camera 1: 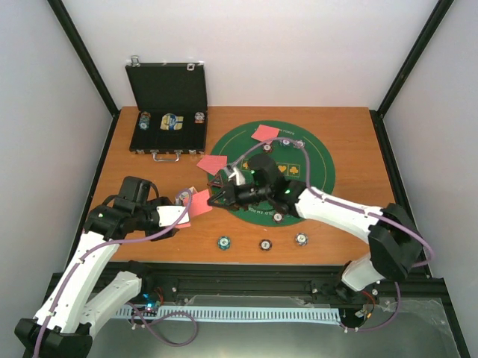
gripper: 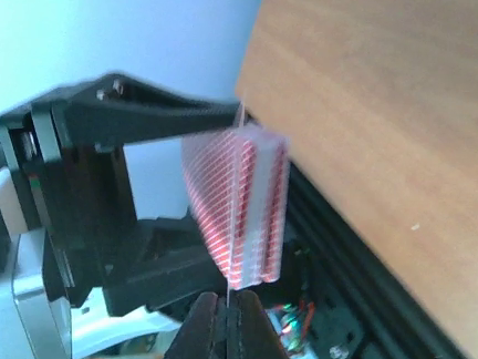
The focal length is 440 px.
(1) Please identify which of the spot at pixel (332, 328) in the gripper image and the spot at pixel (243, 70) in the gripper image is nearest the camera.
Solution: The spot at pixel (332, 328) in the gripper image
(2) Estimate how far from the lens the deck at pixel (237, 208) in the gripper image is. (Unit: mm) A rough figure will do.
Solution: 181mm
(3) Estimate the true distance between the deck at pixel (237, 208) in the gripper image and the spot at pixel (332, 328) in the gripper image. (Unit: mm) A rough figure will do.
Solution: 243mm
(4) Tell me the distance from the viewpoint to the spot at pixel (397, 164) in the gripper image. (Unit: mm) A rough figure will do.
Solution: 331mm
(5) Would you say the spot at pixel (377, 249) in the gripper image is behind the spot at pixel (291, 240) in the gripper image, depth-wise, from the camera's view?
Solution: No
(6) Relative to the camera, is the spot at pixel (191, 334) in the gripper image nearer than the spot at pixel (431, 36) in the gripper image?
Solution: Yes
